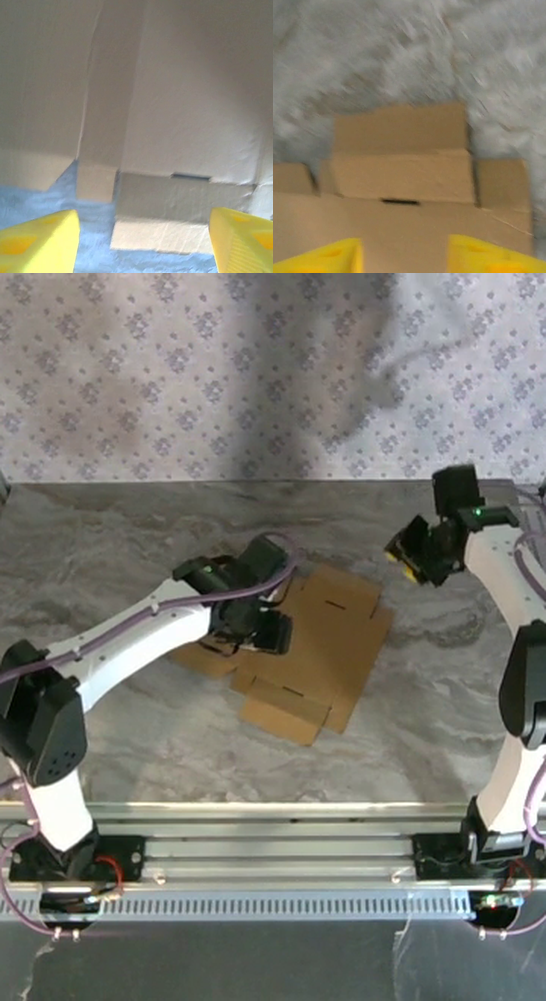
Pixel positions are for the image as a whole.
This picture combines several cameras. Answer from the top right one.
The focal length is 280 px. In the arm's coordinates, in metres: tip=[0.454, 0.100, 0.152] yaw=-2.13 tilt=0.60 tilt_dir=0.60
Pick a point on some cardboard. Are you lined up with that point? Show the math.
Cardboard: at (401, 177)
Spot straight below the gripper: (501, 157)
Gap right in the image ≈ -0.085 m
Gap up in the image ≈ -0.027 m
Image right, in the arm's axes = (cos(yaw), sin(yaw)) = (cos(-2.13), sin(-2.13)) = (-0.531, -0.848)
Image up, in the arm's axes = (-sin(yaw), cos(yaw)) = (0.848, -0.531)
Move = gap right × image right + gap up × image up = -0.085 × (-0.531, -0.848) + (-0.027) × (0.848, -0.531) = (0.022, 0.086) m
New position = tip + move = (0.454, 0.100) + (0.022, 0.086) = (0.476, 0.186) m
Distance to move = √(0.022² + 0.086²) = 0.089 m
Lined up (within 0.02 m)? 0.089 ≥ 0.02, so no
